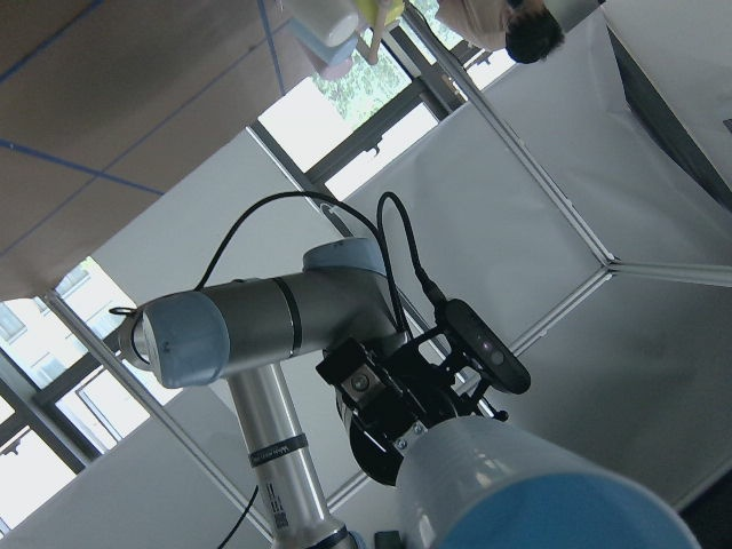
- closer: the point at 563,492 or the point at 60,177: The point at 563,492
- the point at 713,145 distance from lens: 272 centimetres
- the point at 169,116 depth (from camera): 96 centimetres
- the point at 629,102 depth estimate: 289 centimetres
- the point at 713,145 to the point at 486,336 dist: 296 centimetres
- the point at 207,327 z-depth: 44 centimetres
